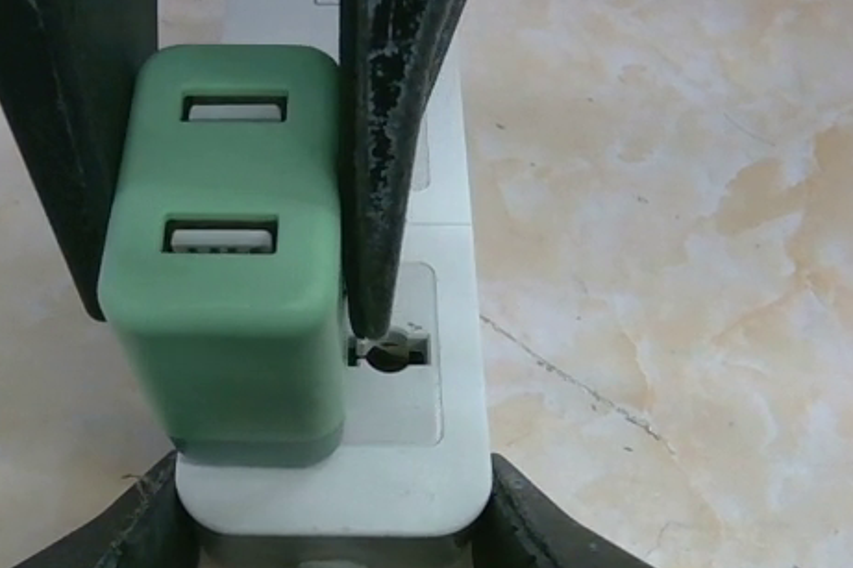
Work out whether the white power strip or the green plug is the more distant one.
the white power strip
What is the longest dimension of the green plug? A rough figure will do.
approximately 6 centimetres
Does the width of the green plug exceed 5 centimetres? Write 1 for yes and 0 for no.
0
